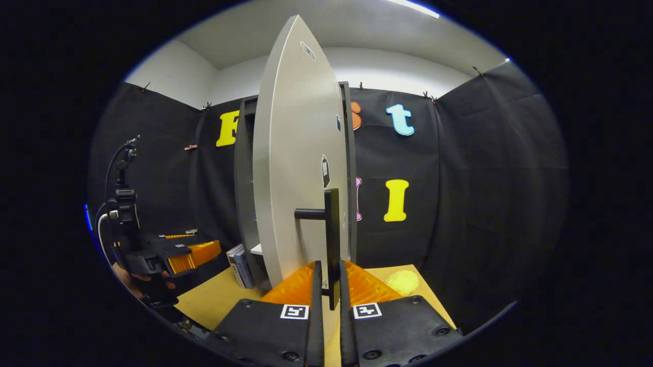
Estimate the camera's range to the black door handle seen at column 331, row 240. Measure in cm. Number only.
13.0

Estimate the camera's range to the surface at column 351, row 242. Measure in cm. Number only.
45.3

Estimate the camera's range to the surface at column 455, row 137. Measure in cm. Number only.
83.9

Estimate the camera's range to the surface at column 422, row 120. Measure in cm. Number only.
104.6

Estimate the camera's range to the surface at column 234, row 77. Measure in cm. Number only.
98.1

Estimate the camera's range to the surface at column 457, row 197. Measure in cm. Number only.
84.0

